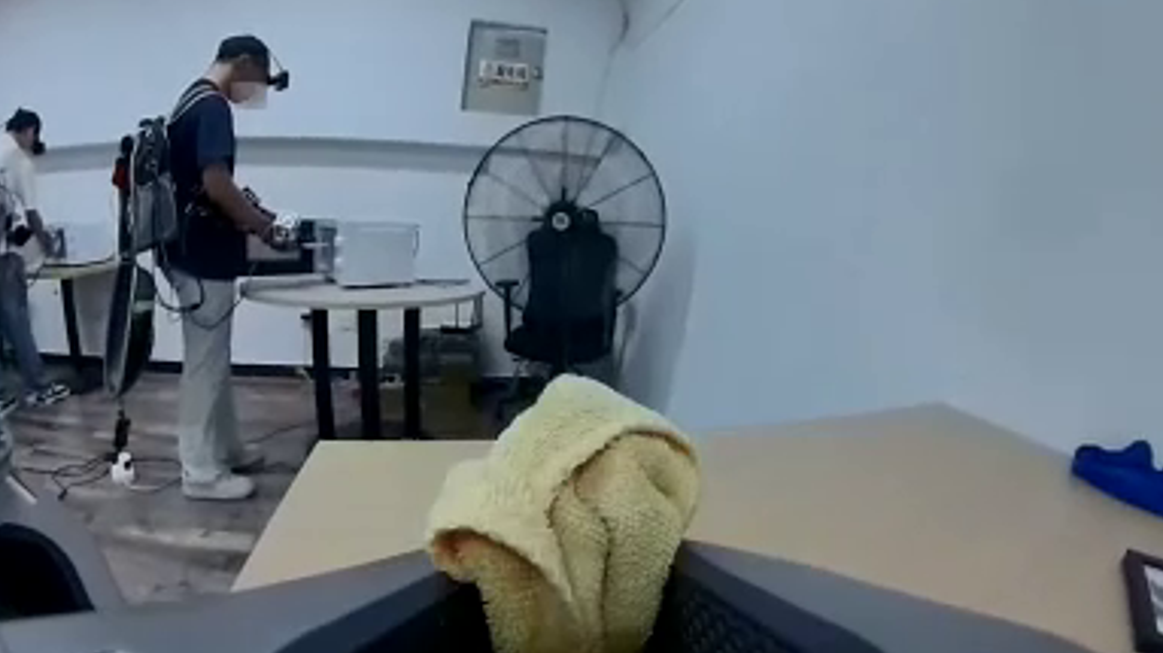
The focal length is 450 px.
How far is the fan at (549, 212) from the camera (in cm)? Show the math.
Real size ≈ 79.4 cm
Edge pixels: (467, 220), (663, 202)
Apparent size = √((663 − 467)² + (220 − 202)²) = 197 px
Depth = focal length × real size / apparent size = 450 × 79.4 / 197 = 181.4 cm
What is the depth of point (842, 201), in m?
1.013
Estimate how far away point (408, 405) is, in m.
1.999
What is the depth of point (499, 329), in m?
2.656
